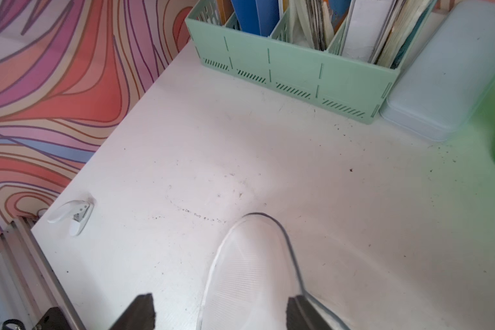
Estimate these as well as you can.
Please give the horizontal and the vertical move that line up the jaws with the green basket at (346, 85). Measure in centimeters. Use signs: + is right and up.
[15.8, 6.9]
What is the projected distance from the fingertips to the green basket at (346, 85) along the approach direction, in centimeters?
25.1
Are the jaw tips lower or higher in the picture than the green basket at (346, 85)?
lower
